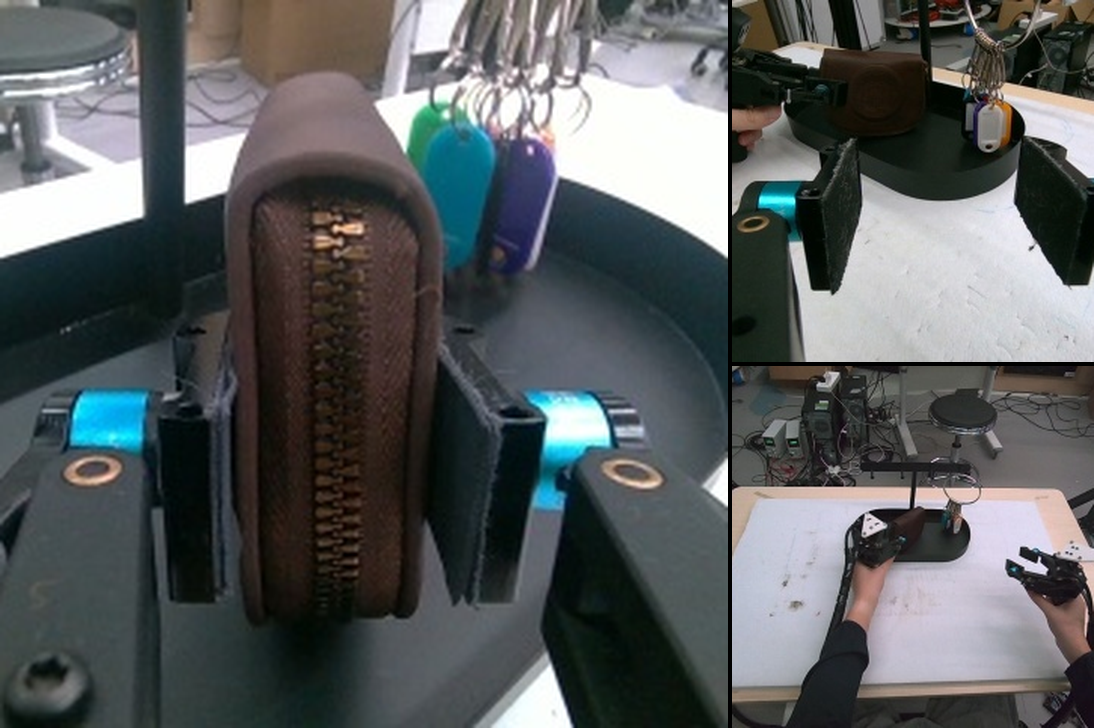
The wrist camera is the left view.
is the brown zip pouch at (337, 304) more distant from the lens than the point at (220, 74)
nope
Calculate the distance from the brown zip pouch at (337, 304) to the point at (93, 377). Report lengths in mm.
The distance is about 126 mm.
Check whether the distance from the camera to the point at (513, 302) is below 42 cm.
yep
